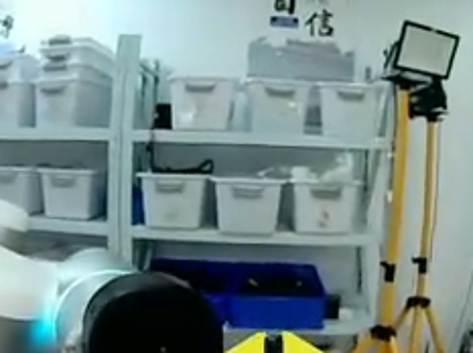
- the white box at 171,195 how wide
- about 0.252 m
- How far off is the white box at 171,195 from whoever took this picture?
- about 1.735 m
